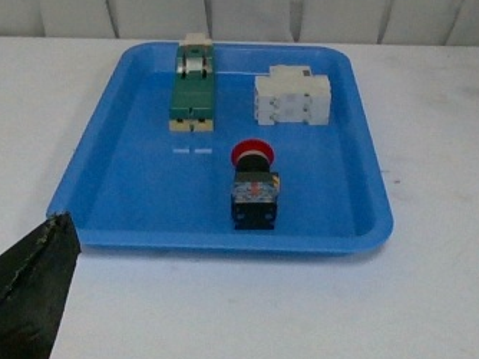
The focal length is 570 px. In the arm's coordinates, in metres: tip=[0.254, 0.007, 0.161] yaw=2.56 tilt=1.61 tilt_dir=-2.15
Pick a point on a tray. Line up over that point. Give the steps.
Tray: pixel (142, 185)
Going straight down, the gripper lands: below the image
Gap right in the image ~ -0.096 m
Gap up in the image ~ 0.340 m
Image right, in the arm's axes = (cos(yaw), sin(yaw)) = (cos(2.56), sin(2.56)) = (-0.836, 0.549)
Image up, in the arm's axes = (-sin(yaw), cos(yaw)) = (-0.549, -0.836)
Move = gap right * image right + gap up * image up = -0.096 * (-0.836, 0.549) + 0.340 * (-0.549, -0.836) = (-0.106, -0.337) m
Target = tip + move = (0.254, 0.007) + (-0.106, -0.337) = (0.148, -0.330) m
Length of the move = sqrt((-0.106)**2 + (-0.337)**2) = 0.353 m
Lined up already (within 0.02 m)? 0.353 >= 0.02, so no
